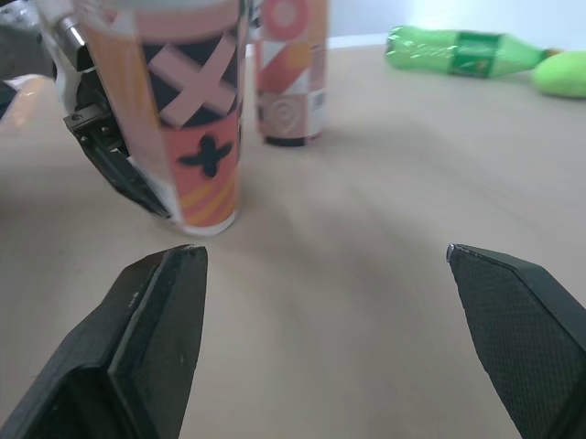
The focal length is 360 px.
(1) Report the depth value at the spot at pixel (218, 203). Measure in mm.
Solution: about 220mm
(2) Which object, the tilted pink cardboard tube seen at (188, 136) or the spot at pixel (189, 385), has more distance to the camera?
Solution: the tilted pink cardboard tube seen at (188, 136)
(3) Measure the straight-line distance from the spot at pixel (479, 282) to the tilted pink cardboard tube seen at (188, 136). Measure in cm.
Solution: about 14.3cm
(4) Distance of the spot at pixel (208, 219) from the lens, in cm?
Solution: about 22.5cm
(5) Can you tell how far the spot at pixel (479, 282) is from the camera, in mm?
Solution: about 88mm
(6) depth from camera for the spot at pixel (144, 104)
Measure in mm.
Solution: about 162mm
